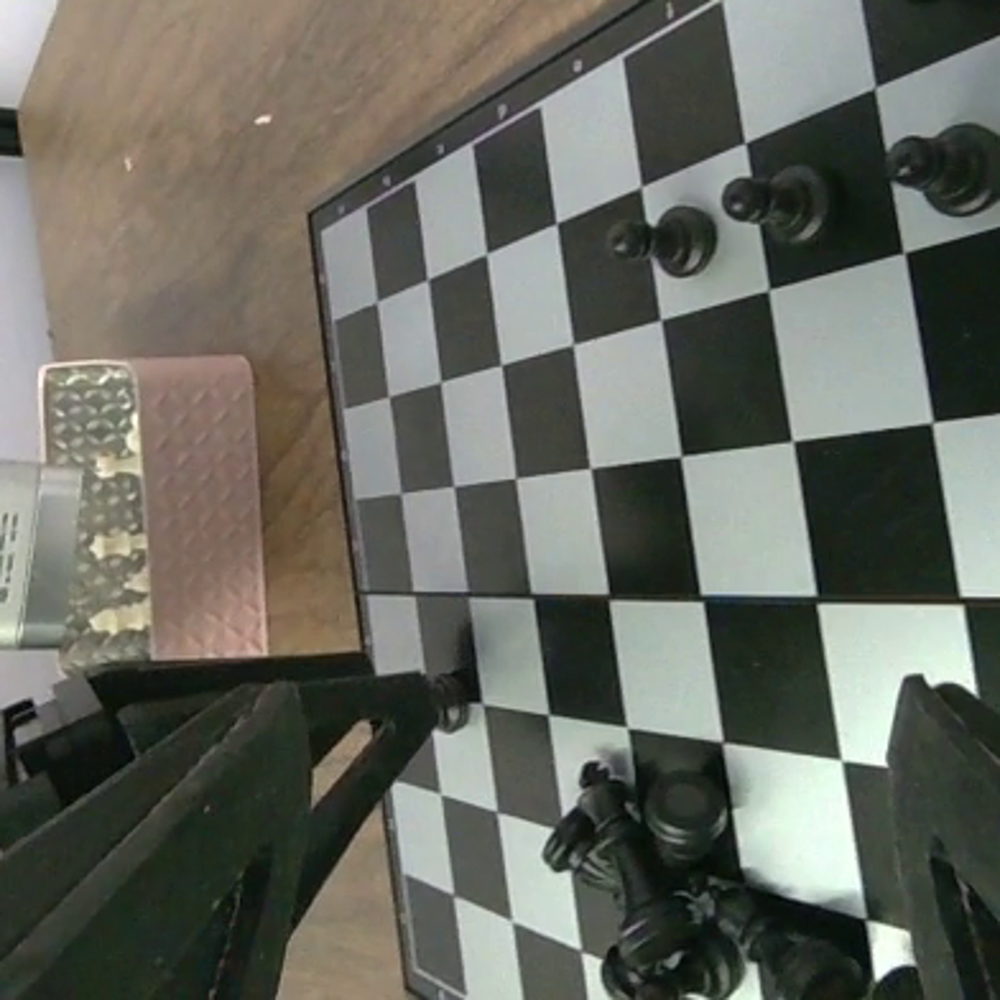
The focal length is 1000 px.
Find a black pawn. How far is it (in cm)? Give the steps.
Position in the image: (957, 169)
Edges: (951, 128), (951, 215)
Size in the image = 215 - 128 = 87 px
Real size ≈ 1.5 cm
Distance from the camera = focal length × real size / size in the image = 1000 × 1.5 / 87 = 17.2 cm
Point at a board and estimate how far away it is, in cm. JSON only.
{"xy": [735, 496], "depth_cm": 21.7}
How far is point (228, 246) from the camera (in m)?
0.461
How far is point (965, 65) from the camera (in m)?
0.172
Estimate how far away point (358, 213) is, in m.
0.335
